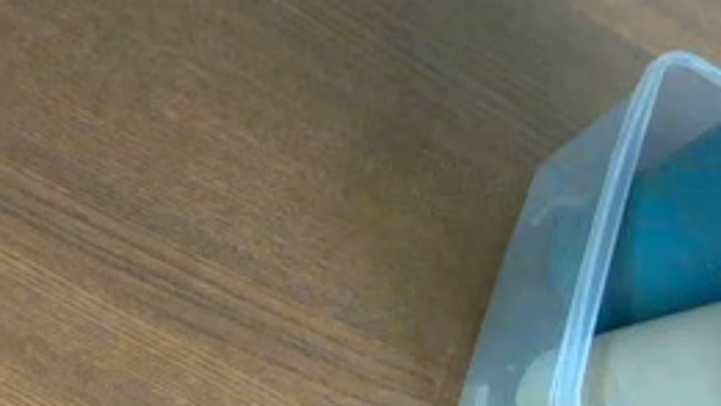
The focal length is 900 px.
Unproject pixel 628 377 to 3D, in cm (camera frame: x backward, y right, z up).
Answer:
(-36.0, 9.7, -6.5)

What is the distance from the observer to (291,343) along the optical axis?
392 millimetres

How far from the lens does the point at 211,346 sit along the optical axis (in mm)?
375

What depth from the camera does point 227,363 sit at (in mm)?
376

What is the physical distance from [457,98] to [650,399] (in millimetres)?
192

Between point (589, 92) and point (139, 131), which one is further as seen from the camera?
point (589, 92)

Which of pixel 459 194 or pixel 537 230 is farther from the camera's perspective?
pixel 459 194

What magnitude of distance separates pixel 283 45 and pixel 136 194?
4.45 inches

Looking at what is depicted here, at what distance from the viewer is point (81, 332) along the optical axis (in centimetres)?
35.3

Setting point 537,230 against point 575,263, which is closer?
point 575,263

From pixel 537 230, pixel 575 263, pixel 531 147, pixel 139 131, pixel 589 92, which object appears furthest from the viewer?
pixel 589 92

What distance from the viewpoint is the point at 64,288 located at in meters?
0.357

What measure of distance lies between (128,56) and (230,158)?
0.068 metres

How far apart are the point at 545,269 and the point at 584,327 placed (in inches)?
2.24

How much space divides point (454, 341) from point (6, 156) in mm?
218

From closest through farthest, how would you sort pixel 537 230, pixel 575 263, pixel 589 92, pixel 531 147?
pixel 575 263 → pixel 537 230 → pixel 531 147 → pixel 589 92

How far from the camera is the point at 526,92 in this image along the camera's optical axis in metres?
0.502

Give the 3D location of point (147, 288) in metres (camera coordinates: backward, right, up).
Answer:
(-0.372, -0.090, -0.036)

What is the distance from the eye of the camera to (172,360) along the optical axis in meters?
0.366

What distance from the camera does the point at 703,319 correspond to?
13.73 inches

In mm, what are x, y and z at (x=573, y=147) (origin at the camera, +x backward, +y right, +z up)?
(-439, 96, 26)

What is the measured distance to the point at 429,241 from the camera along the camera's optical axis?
441 mm

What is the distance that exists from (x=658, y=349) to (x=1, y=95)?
28.3cm
